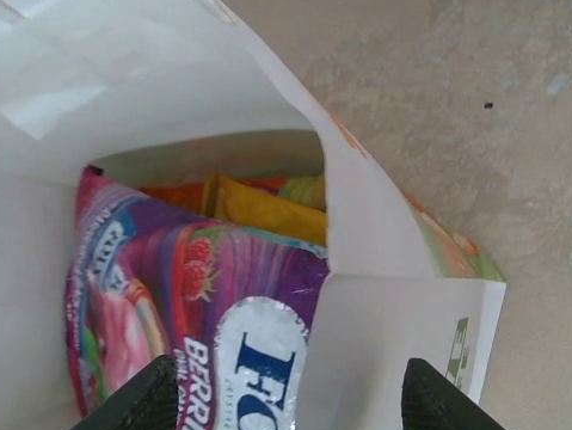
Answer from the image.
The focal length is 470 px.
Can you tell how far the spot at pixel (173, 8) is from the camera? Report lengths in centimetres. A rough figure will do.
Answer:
13 cm, roughly.
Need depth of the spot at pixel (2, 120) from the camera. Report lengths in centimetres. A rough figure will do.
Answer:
Around 17 cm.
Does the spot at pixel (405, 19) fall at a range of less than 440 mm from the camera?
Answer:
Yes.
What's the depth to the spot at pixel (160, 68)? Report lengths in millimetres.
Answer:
Roughly 162 mm from the viewpoint.
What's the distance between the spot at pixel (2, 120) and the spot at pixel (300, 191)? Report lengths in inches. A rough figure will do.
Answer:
5 in
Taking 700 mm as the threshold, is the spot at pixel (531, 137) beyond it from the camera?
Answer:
No.
